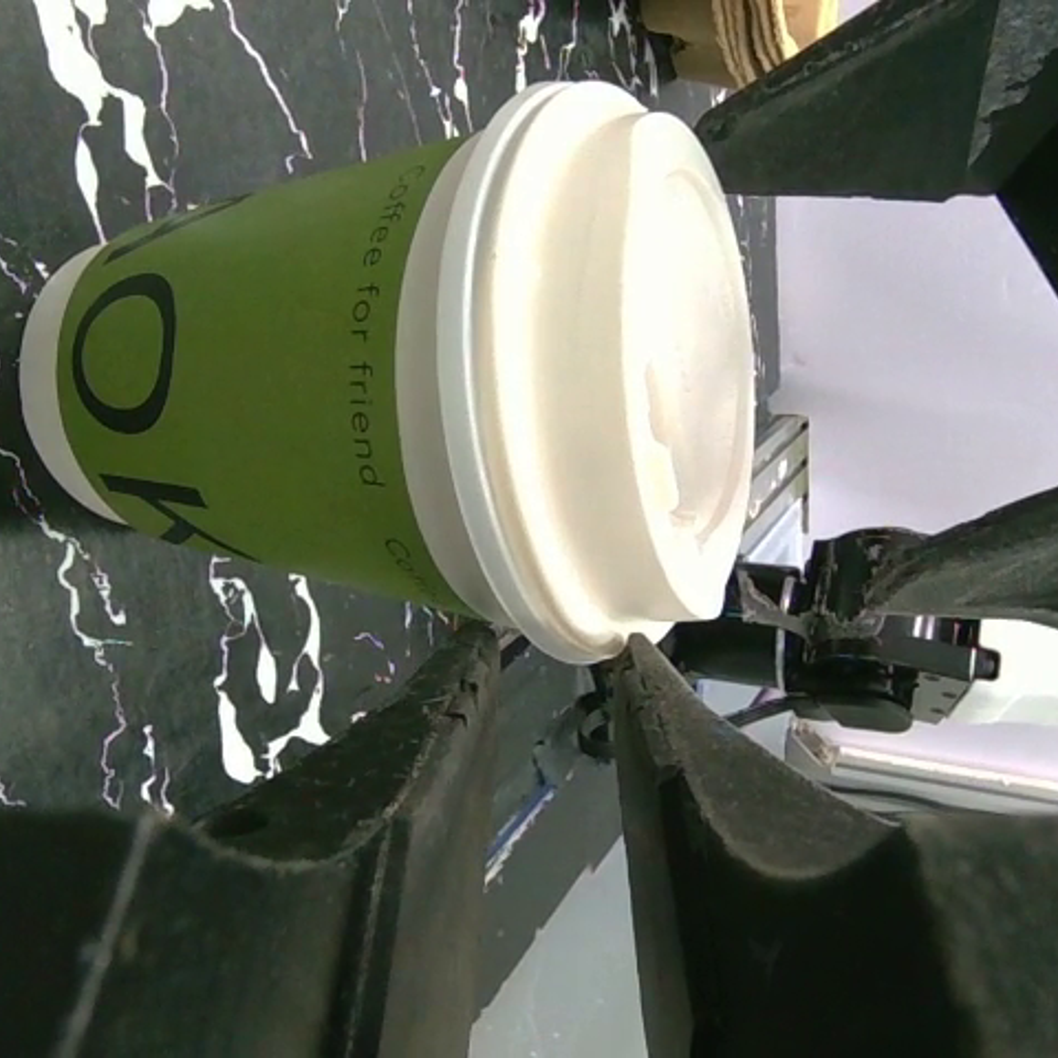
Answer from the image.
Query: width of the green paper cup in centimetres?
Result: roughly 7.0 cm
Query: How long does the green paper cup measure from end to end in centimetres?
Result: roughly 11.4 cm
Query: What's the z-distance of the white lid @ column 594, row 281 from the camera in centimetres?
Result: roughly 11.9 cm
